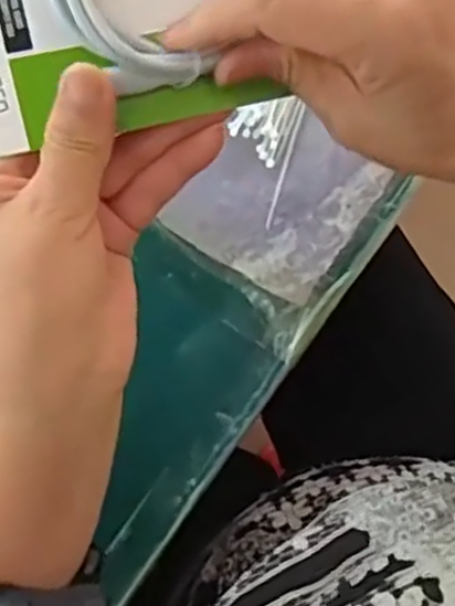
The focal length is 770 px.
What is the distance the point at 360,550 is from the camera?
0.340m

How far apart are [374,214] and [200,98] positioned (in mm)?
190

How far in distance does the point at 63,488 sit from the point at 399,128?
163mm

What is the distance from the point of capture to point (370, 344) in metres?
0.625

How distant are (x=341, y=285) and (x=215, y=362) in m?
0.083

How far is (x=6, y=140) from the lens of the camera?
0.862 feet

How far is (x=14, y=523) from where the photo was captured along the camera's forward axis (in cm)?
25.8

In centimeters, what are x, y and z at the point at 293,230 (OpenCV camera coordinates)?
(3.7, -4.2, 43.5)

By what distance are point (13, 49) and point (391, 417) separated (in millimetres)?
446

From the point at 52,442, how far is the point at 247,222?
0.211 m

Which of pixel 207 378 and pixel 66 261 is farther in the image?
pixel 207 378

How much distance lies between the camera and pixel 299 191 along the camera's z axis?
0.437 m

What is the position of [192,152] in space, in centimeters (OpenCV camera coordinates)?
(-1.3, -5.6, 28.2)

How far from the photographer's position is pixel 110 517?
410 mm

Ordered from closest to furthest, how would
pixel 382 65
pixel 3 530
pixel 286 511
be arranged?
pixel 382 65
pixel 3 530
pixel 286 511

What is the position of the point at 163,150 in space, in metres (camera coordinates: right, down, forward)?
(-0.023, -0.056, 0.281)

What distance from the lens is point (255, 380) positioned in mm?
419

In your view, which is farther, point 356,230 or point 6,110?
point 356,230

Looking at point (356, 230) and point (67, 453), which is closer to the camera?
point (67, 453)

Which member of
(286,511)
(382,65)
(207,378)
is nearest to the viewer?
(382,65)

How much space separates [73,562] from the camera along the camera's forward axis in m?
0.286

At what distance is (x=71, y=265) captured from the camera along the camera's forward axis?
0.818 ft

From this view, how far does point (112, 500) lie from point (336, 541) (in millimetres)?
123
